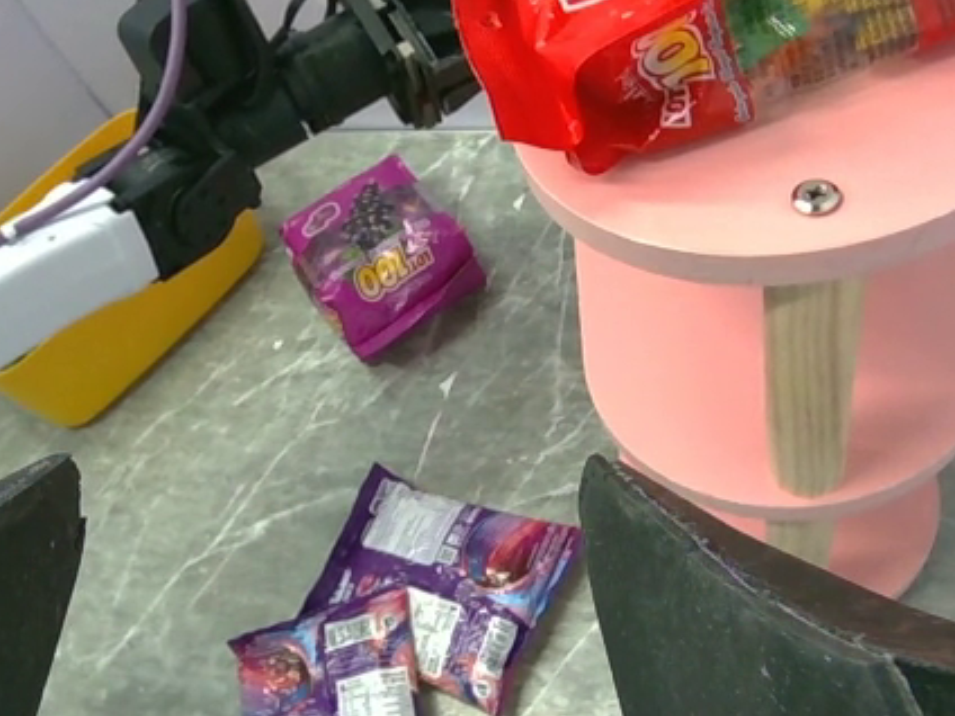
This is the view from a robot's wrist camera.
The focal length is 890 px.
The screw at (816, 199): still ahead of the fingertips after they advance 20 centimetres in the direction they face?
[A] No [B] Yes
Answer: [A]
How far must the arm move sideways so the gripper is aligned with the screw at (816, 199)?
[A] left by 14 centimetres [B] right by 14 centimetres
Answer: [B]
